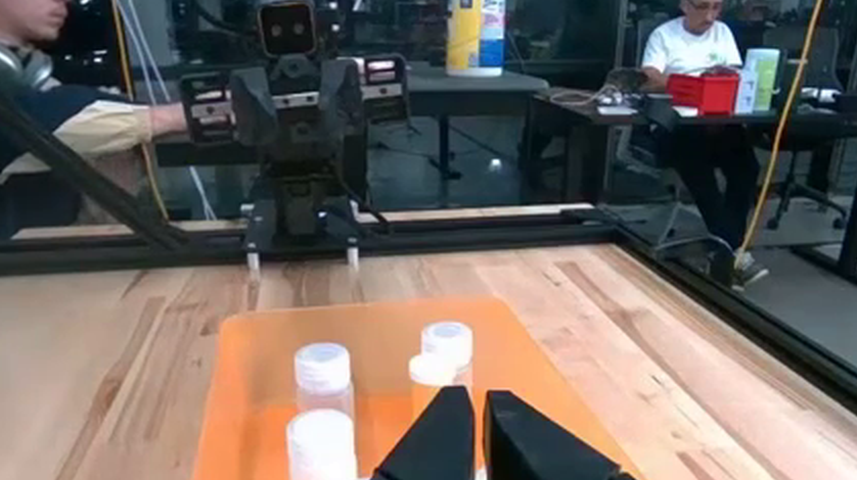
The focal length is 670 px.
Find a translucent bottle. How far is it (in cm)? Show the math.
Location: (322, 362)
Edge pixels: (297, 380), (350, 380)
Size in the image = 350 - 297 = 53 px
Physical size ≈ 3.1 cm
Distance from the camera = focal length · physical size / size in the image = 670 · 3.1 / 53 = 39.2 cm
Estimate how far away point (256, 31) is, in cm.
53.8
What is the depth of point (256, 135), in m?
0.530
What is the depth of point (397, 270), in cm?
70.7
